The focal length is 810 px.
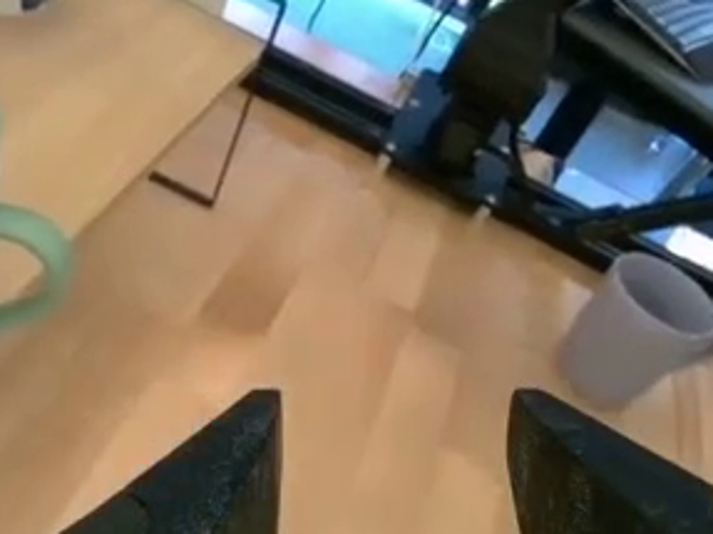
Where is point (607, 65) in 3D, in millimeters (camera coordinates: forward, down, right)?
(1146, -281, 349)

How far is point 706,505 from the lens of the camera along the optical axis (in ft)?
0.237

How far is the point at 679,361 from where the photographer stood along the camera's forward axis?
0.613m

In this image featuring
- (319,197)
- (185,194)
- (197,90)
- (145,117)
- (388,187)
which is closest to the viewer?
(145,117)

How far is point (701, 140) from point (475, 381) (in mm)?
672

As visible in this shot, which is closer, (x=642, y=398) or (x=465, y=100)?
(x=642, y=398)

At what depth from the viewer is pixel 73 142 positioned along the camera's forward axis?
0.400 meters

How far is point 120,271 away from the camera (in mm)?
555

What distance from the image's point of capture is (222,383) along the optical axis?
1.703 ft

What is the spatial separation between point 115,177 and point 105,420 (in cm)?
15.5

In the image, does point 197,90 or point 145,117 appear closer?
point 145,117

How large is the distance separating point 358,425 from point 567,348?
0.218 m

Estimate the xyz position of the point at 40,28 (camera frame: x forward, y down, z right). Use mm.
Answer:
(462, -139, -185)

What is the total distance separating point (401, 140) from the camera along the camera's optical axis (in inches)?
31.53

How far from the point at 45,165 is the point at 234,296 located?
0.733 ft

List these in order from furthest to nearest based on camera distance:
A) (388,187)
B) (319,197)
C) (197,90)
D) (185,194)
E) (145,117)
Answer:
(388,187) > (319,197) > (185,194) > (197,90) > (145,117)

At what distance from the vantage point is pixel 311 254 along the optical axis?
65.2 cm

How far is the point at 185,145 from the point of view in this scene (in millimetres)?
692

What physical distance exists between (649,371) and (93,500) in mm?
419

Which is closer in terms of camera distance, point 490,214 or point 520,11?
point 520,11

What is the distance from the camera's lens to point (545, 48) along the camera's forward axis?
699 millimetres

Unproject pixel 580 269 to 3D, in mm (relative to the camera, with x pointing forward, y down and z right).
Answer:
(800, 3, 218)

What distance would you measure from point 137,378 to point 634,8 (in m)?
0.965
